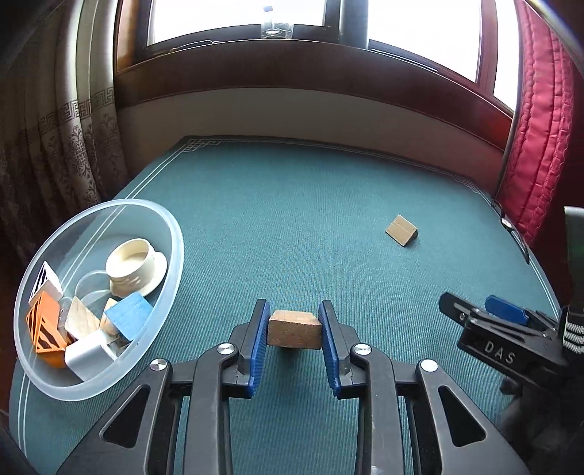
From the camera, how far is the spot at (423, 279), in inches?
8.0 inches
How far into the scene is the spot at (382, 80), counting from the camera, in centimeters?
34.8 centimeters
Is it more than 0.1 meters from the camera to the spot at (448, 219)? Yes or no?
yes
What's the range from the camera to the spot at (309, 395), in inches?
4.9 inches
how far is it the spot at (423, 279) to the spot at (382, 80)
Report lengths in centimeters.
41.2 centimeters
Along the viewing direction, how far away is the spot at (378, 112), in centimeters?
40.1 centimeters
